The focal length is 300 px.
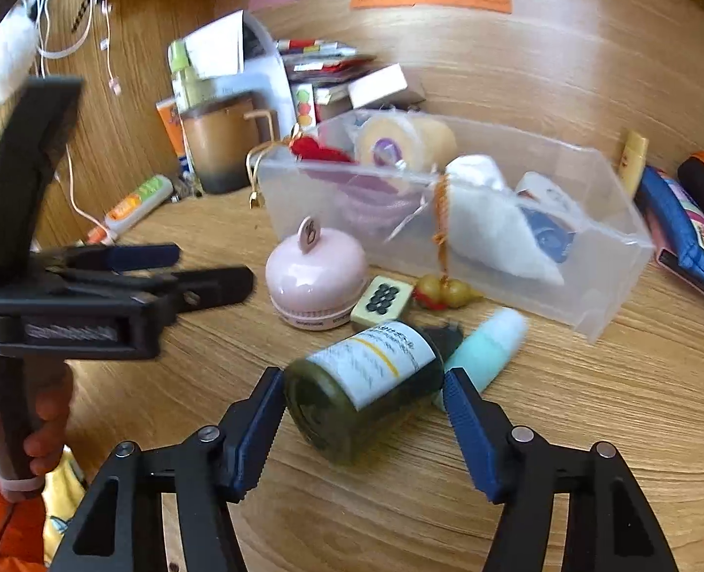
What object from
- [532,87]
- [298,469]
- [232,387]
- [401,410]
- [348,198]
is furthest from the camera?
[532,87]

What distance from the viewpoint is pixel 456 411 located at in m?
0.092

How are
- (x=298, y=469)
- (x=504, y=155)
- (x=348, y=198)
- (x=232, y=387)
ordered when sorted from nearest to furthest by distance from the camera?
(x=298, y=469) < (x=232, y=387) < (x=348, y=198) < (x=504, y=155)

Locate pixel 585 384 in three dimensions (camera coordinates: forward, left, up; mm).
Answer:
(126, -130, -54)

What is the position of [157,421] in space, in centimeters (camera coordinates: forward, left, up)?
(13.5, 11.2, -7.6)

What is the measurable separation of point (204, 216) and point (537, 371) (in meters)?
0.334

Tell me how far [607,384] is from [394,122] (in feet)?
0.712

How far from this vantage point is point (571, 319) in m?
0.150

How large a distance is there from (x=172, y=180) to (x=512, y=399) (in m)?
0.471

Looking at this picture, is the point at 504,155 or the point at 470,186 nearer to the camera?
the point at 470,186

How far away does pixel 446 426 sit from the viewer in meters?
0.126

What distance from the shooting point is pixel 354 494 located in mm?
107

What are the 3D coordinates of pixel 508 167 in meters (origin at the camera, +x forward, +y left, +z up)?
(0.248, -0.148, 0.115)

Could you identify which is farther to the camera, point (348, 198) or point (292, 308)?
point (348, 198)

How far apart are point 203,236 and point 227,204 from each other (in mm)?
62

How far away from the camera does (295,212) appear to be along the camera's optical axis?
8.41 inches

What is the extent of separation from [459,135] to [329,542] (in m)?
0.316

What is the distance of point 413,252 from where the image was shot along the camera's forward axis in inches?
7.27

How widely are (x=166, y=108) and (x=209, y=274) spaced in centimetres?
40.6

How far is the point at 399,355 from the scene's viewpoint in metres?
0.100

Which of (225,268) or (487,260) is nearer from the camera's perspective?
(225,268)

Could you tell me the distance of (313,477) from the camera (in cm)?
11.4

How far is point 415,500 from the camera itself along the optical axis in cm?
10.2
